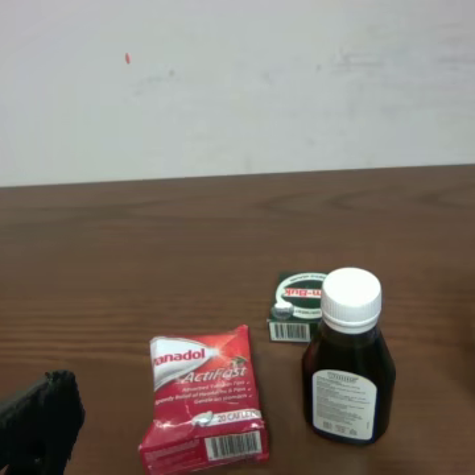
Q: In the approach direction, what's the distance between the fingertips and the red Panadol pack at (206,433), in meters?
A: 0.094 m
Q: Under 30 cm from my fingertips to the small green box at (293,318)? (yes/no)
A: yes
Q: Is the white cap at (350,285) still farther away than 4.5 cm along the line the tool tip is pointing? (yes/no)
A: yes
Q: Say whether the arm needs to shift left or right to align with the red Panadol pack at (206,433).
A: left
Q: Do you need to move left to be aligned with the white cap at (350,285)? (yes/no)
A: no
